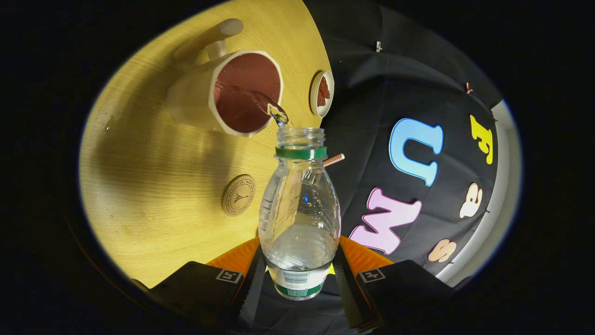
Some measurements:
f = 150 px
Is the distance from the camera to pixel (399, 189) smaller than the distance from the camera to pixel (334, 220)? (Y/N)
N
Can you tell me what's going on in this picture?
A gripper holds a clear bottle near a tilted pitcher with a reddish inside, beside colorful letters on a black cloth, seen through a fisheye lens.
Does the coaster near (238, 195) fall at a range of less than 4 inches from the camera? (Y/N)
N
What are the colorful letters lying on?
The colorful letters are lying on a black cloth.
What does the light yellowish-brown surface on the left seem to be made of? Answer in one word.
Wood
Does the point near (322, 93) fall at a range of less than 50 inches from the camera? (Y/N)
Y
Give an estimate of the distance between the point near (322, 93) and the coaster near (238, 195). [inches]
19.1 inches
